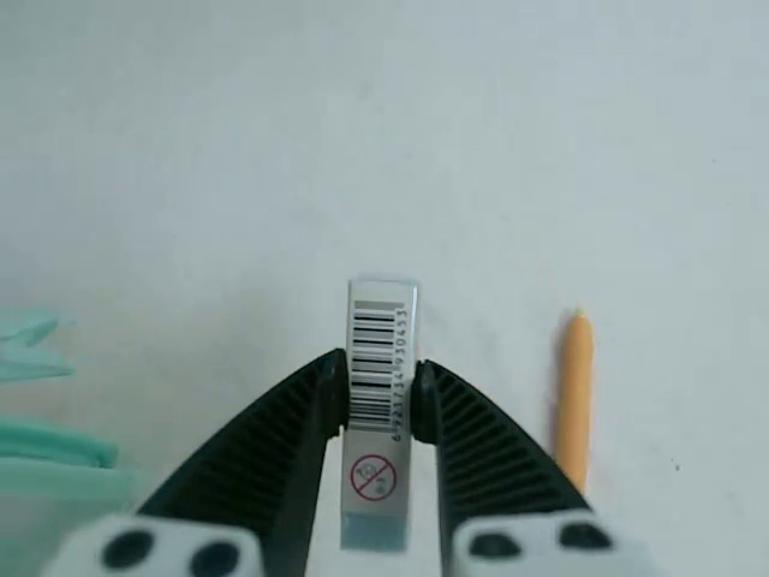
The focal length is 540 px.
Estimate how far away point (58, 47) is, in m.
0.298
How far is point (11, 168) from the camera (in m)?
0.274
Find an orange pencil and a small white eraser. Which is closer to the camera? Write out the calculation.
Orange pencil: pixel (574, 397), depth ≈ 22.4 cm
Small white eraser: pixel (381, 361), depth ≈ 13.5 cm
Comparison: 13.5 < 22.4
Closer: small white eraser
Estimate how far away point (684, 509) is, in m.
0.213
